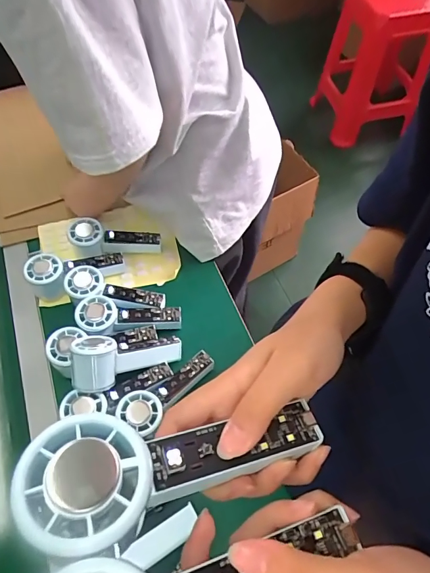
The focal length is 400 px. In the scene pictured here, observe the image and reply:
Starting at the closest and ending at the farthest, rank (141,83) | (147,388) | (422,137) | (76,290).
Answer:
(422,137)
(141,83)
(147,388)
(76,290)

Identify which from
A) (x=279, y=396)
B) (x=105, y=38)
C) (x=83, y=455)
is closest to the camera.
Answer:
(x=83, y=455)

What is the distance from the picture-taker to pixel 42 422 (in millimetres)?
561

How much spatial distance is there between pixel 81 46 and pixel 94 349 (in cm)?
32.2

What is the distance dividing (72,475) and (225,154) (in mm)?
488

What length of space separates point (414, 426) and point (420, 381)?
27 mm

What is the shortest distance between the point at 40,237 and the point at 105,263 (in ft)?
0.49

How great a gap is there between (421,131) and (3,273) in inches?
25.37

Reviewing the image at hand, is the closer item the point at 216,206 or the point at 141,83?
the point at 141,83

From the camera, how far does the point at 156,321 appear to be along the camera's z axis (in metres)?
0.58

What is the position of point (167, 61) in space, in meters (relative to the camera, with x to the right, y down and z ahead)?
(-0.055, -0.265, 0.473)

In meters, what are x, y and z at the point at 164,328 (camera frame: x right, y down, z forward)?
(-0.076, 0.062, 0.597)

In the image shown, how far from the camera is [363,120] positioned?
176.6 centimetres

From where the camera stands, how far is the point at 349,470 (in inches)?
9.93

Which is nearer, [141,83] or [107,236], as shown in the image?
[141,83]

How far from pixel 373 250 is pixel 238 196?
327 millimetres

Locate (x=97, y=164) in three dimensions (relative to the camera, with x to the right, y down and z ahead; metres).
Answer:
(-0.117, -0.122, 0.401)

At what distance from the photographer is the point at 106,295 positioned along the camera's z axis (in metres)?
0.60

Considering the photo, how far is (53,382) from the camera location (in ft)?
1.83

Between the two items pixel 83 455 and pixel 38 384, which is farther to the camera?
pixel 38 384

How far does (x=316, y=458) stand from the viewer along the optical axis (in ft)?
0.73

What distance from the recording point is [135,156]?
40.3cm

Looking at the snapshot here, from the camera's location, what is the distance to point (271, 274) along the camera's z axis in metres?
1.46
